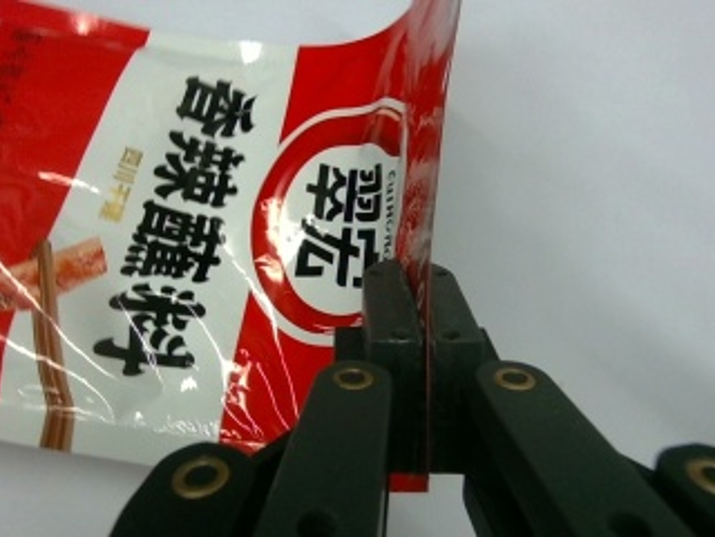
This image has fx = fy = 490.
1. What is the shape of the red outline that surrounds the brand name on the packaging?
A circle
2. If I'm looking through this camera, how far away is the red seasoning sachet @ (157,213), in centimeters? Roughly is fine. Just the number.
15
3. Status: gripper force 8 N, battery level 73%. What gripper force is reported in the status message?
8 N
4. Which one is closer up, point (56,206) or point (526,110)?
point (56,206)
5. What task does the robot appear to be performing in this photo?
Gripping a seasoning packet
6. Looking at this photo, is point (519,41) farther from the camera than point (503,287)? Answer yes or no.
Yes.
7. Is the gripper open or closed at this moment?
The gripper is closed on the edge of a packet.
